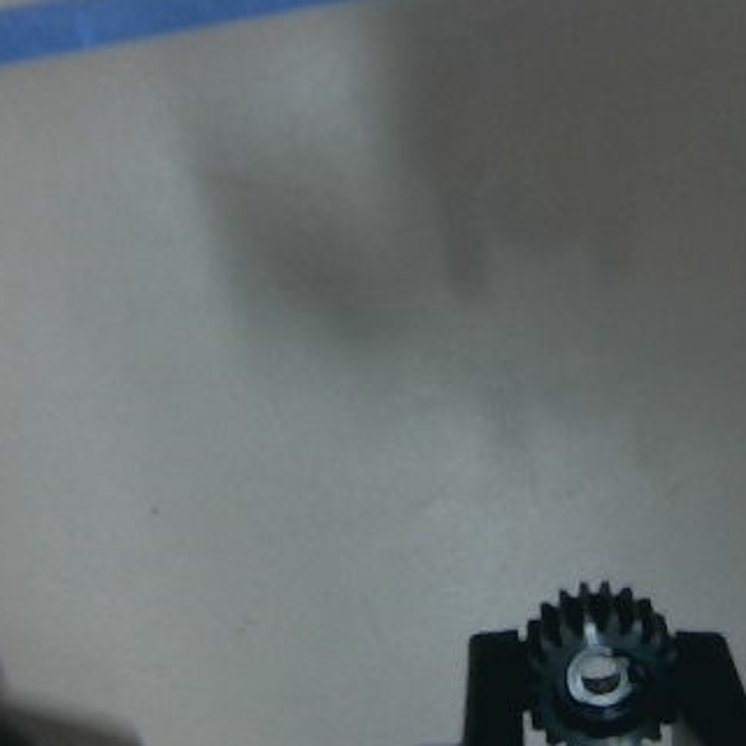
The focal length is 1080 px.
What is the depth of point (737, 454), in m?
0.226
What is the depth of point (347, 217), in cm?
20.4
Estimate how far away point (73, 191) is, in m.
0.198
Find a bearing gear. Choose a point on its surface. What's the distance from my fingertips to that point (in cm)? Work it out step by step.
Where the fingertips would meet: at (596, 699), depth ≈ 16.0 cm
Bearing gear: at (603, 651), depth ≈ 14.7 cm
Ahead = object depth − fingertip depth = 14.7 − 16.0 = -1.3 cm
Right of the fingertips ≈ 0.0 cm
Down from the fingertips ≈ -1.1 cm
Distance = √(ahead² + right² + down²) = √((-1.3)² + 0.0² + (-1.1)²) = 1.7 cm
